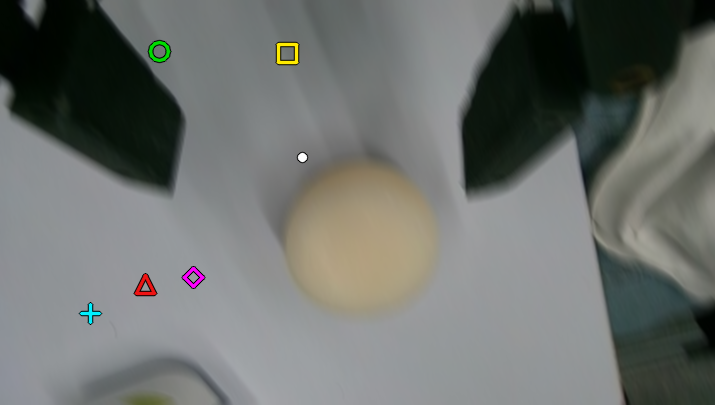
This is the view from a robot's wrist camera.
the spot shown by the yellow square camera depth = 14.9 centimetres
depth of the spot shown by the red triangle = 19.2 centimetres
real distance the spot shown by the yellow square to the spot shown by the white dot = 4.4 centimetres
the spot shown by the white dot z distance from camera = 16.6 centimetres
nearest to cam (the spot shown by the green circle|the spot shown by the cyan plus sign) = The spot shown by the green circle
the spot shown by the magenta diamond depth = 19.1 centimetres
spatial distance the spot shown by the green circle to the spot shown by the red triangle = 11.8 centimetres
